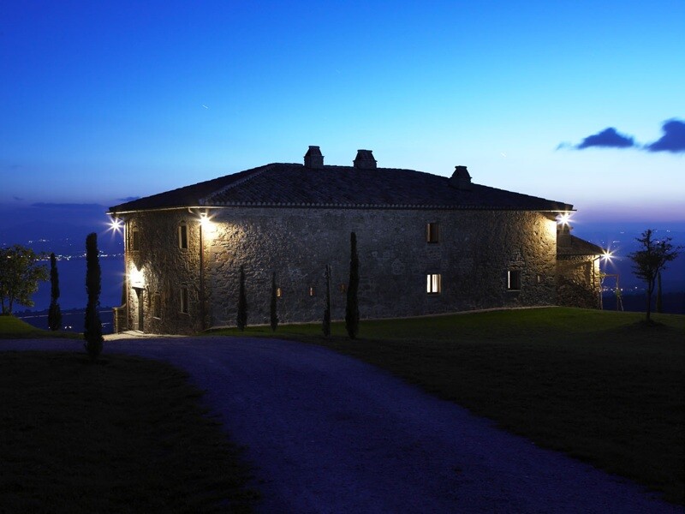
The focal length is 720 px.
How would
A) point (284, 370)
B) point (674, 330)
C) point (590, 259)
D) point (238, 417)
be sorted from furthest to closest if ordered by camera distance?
point (590, 259)
point (674, 330)
point (284, 370)
point (238, 417)

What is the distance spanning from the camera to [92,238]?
56.3ft

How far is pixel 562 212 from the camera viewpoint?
38719 mm

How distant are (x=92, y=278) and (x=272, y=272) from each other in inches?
559

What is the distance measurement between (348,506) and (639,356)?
43.2 ft

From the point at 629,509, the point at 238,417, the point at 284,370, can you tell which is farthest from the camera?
the point at 284,370

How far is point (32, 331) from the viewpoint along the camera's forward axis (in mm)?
27938

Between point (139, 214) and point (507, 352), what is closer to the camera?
point (507, 352)

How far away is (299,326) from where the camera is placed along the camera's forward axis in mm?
30609

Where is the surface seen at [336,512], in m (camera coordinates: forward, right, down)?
(7.46, -0.06, 2.65)

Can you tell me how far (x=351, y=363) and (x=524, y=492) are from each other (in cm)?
898

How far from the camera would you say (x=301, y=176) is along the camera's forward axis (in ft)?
115

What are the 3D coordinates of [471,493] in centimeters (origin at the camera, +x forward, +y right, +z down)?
(802, 144, 264)

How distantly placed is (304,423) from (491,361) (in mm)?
7130

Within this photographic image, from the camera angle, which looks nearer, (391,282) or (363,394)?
(363,394)

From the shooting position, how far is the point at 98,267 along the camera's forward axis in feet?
56.7

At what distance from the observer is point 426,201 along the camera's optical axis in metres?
34.4

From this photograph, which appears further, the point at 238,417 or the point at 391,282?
the point at 391,282

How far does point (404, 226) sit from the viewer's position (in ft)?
111

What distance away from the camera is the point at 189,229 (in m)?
30.6

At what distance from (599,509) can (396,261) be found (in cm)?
2602

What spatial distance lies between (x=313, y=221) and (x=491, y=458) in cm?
2286

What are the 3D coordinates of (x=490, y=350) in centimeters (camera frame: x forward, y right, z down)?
(1875, 385, 244)
